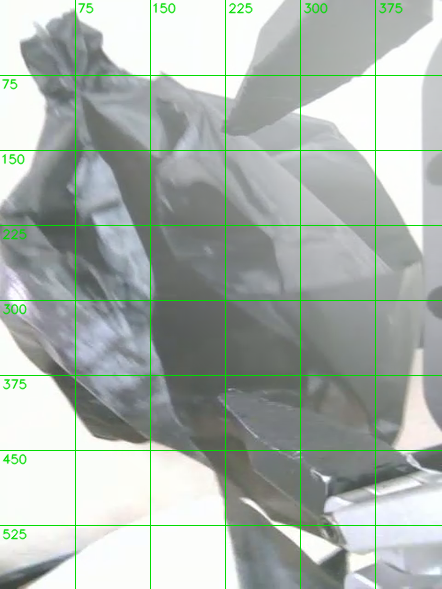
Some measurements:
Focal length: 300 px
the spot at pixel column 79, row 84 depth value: 270 millimeters
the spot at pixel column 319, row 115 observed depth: 301 millimeters
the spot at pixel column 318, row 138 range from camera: 294 millimeters
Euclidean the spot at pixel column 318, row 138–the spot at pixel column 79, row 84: 175 millimeters
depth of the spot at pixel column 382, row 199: 297 millimeters
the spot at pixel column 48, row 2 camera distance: 277 millimeters
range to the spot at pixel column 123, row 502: 418 millimeters
